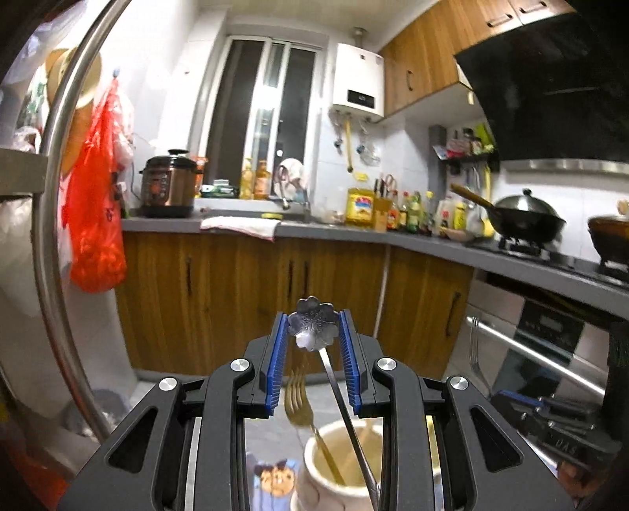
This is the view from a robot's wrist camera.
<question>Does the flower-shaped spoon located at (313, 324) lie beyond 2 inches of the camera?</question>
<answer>Yep</answer>
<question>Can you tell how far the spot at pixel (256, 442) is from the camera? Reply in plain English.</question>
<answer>It's about 28.8 inches away.</answer>
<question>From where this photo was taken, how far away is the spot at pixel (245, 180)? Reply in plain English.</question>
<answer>The camera is 54.1 inches from the spot at pixel (245, 180).</answer>
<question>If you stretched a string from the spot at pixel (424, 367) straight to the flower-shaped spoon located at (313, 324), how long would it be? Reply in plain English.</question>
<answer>Just about 33.5 inches.</answer>
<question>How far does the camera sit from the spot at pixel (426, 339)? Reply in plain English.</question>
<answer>30.9 inches.</answer>
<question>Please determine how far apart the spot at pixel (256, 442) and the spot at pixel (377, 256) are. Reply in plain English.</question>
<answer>Estimated: 37.1 inches.</answer>
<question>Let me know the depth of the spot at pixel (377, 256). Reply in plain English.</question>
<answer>That's 41.6 inches.</answer>
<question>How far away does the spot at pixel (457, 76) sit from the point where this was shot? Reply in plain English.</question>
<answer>Depth: 28.2 inches.</answer>
